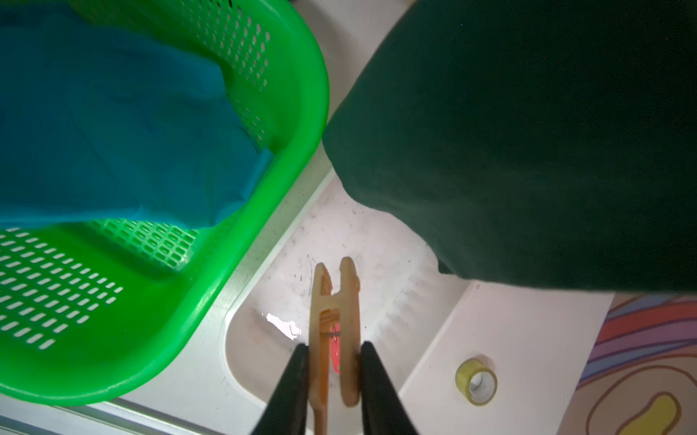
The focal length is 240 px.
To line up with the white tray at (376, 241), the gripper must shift right.
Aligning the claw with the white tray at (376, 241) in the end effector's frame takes 4.3 cm right and 5.7 cm down.
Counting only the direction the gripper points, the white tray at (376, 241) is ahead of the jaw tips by 17.1 cm.
